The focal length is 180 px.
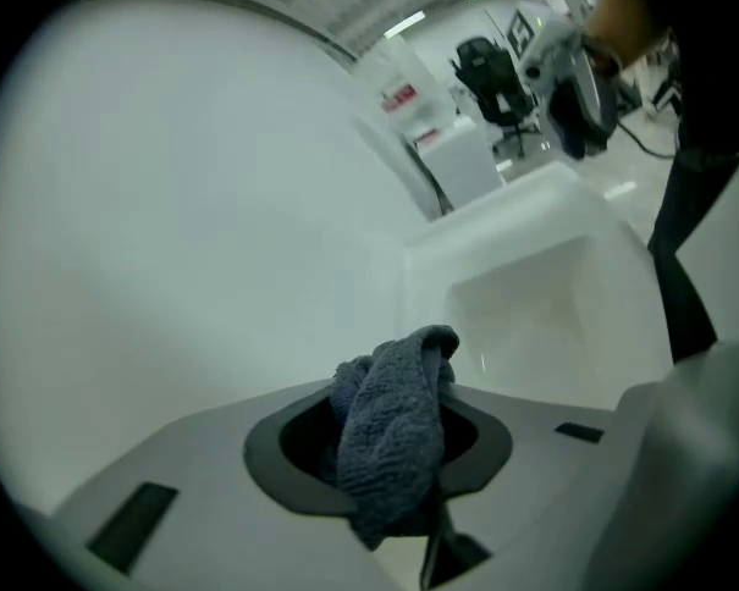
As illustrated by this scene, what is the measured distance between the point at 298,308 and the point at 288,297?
21 millimetres

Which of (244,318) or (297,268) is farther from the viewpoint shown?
(297,268)

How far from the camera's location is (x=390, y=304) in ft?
1.372

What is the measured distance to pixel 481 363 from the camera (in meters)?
0.359

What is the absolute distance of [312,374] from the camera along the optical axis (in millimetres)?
238

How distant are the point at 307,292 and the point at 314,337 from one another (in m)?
0.068

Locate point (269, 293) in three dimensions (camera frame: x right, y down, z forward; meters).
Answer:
(-0.131, -0.002, 0.224)

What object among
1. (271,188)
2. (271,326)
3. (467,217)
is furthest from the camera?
(467,217)

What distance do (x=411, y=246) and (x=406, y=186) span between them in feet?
1.632

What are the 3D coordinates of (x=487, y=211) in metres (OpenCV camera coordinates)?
(0.284, -0.199, 0.370)

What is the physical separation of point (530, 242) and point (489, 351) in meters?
0.249

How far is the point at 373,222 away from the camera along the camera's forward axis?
1.577 feet

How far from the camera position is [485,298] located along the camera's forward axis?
1.252ft

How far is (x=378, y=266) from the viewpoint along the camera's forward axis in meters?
0.432

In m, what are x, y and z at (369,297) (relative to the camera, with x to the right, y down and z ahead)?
(0.000, 0.004, 0.377)

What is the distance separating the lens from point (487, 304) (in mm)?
387

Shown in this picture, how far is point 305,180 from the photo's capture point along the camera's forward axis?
1.084ft

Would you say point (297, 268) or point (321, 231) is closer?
point (297, 268)

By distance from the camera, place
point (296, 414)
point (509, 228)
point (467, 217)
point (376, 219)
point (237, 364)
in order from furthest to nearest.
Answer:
point (376, 219)
point (467, 217)
point (509, 228)
point (237, 364)
point (296, 414)

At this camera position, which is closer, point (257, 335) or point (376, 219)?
point (257, 335)

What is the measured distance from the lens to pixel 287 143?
0.311m

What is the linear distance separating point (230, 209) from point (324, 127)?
47.1 centimetres

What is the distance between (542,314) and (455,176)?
67.2 cm
